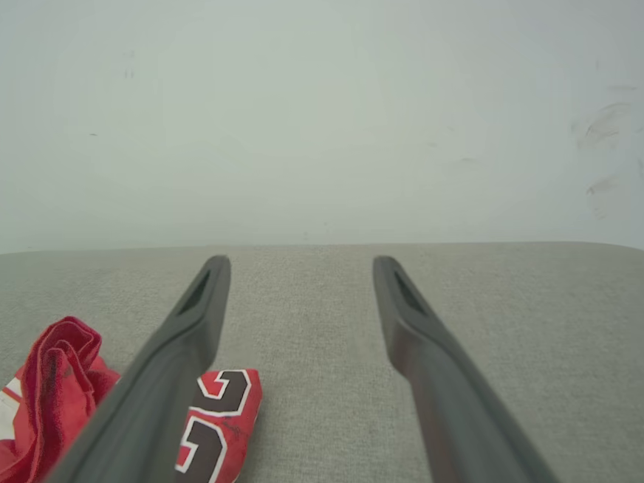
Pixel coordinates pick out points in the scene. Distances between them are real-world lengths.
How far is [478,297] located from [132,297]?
364mm

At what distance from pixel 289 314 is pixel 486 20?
0.490 metres

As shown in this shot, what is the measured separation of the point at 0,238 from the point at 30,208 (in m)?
0.145

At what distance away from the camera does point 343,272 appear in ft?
1.354

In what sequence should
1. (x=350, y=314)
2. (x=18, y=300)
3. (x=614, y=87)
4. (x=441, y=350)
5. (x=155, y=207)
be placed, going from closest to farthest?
(x=441, y=350) → (x=350, y=314) → (x=18, y=300) → (x=614, y=87) → (x=155, y=207)

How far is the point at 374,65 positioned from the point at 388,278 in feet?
1.760

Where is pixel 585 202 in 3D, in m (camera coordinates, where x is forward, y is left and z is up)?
(0.598, -0.421, 0.062)

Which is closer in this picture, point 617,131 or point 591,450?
point 591,450

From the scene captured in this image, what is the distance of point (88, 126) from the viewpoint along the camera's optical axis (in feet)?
2.124

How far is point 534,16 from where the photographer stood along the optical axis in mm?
505

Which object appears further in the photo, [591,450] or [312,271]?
[312,271]

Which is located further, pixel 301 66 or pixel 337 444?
pixel 301 66

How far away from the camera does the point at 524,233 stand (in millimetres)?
629

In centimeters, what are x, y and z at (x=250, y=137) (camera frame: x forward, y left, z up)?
(61.8, 12.3, 18.0)

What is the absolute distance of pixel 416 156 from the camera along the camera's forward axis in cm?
60.0

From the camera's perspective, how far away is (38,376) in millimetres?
188

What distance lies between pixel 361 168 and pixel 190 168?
0.310 metres

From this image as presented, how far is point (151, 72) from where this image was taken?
23.40 inches

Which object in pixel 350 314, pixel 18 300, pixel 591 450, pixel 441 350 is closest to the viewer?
pixel 441 350

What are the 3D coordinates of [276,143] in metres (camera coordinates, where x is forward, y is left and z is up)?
(0.617, 0.078, 0.168)

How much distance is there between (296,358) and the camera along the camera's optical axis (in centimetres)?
29.1

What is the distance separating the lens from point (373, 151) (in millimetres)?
605

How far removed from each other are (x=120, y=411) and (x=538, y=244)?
530 millimetres
